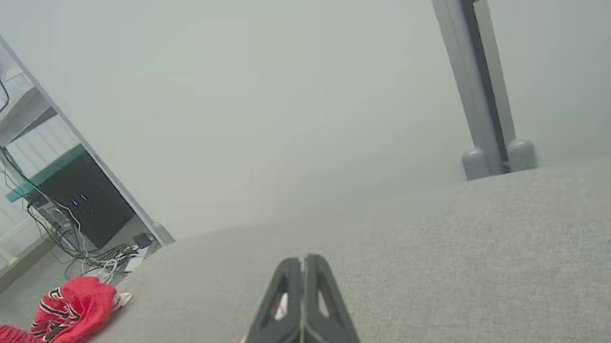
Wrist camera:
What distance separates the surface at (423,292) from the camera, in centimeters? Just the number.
27.9

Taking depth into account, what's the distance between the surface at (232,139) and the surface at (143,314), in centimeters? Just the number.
49.9

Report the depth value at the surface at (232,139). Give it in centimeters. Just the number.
88.8

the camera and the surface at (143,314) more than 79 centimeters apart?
no

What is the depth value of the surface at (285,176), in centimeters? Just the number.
88.6

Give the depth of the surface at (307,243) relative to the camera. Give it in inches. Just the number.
16.8

